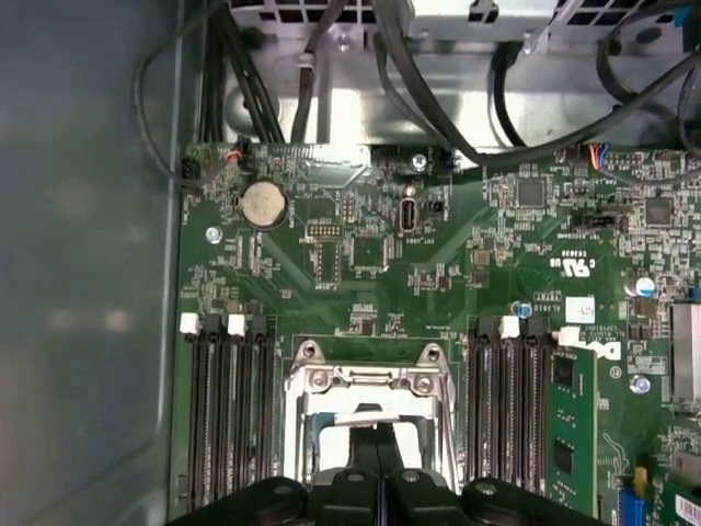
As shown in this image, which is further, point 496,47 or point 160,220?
point 496,47

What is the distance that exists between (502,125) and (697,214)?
97 millimetres

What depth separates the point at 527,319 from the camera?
0.179m

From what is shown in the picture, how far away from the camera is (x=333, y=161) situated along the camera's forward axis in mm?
203

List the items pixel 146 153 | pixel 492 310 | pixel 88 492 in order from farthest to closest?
pixel 492 310
pixel 146 153
pixel 88 492

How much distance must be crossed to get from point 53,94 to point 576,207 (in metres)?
0.205

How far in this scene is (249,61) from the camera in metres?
0.214

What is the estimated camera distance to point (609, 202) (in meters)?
0.197

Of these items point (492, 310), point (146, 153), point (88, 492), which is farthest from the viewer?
point (492, 310)

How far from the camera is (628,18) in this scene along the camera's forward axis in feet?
0.633

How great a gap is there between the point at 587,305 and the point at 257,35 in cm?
20.7

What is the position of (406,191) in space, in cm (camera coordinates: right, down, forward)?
(2.6, -3.3, 19.0)

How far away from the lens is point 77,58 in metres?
0.132

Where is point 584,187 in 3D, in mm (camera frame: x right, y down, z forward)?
(109, -37, 199)

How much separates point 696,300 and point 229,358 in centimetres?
21.0

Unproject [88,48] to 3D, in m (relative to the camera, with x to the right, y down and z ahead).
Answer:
(-0.083, -0.070, 0.138)

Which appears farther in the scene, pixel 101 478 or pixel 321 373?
pixel 321 373

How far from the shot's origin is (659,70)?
8.53 inches

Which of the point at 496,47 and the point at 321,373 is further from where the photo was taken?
the point at 496,47

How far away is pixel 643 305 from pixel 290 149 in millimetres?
174

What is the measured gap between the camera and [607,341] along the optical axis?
0.194 meters

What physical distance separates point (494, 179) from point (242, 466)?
0.174 metres

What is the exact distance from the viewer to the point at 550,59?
0.217m
